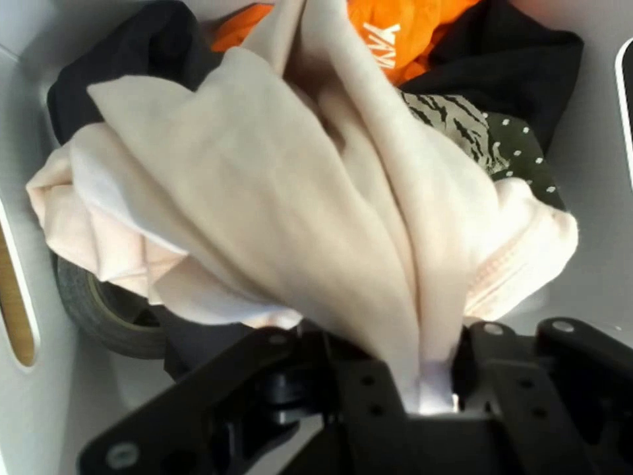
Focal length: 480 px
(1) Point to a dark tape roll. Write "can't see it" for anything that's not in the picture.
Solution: x=118, y=330
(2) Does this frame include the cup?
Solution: No
